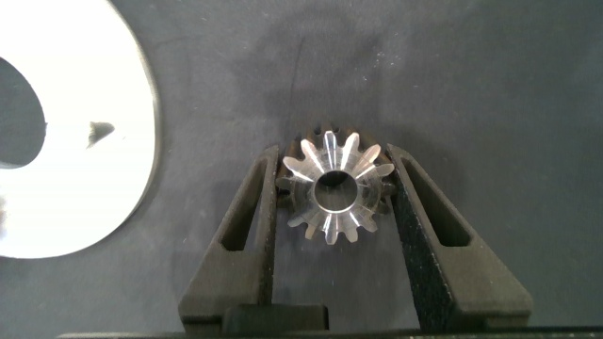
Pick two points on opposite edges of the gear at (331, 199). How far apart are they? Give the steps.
Real span ≈ 3.4 cm
Edge pixels: (326, 239), (339, 145)
Apparent span = √((339 − 326)² + (239 − 145)²) = 95 px
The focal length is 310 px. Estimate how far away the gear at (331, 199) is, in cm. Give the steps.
Distance from the camera = focal length × real span / apparent span = 310 × 3.4 / 95 = 11.1 cm
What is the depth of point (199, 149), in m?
0.132
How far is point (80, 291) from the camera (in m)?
0.157
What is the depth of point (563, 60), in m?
0.117
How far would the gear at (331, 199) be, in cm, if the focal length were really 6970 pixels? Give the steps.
Distance from the camera = focal length × real span / apparent span = 6970 × 3.4 / 95 = 249.5 cm
